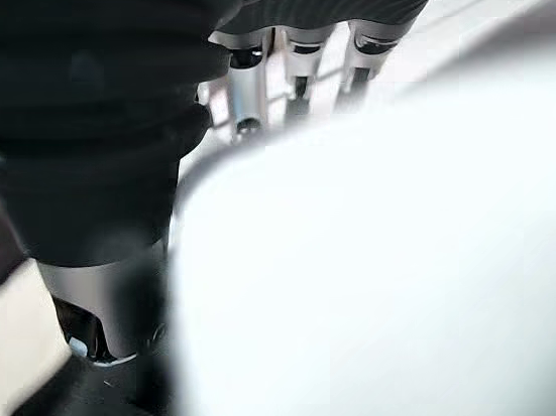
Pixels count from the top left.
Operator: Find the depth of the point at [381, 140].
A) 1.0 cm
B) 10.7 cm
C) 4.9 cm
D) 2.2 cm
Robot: B
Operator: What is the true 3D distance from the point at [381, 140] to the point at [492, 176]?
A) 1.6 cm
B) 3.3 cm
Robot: B
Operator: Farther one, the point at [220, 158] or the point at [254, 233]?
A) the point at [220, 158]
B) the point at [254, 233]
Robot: A
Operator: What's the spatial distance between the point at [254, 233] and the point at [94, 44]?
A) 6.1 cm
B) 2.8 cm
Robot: A
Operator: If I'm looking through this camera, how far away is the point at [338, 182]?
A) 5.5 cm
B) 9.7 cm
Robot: B
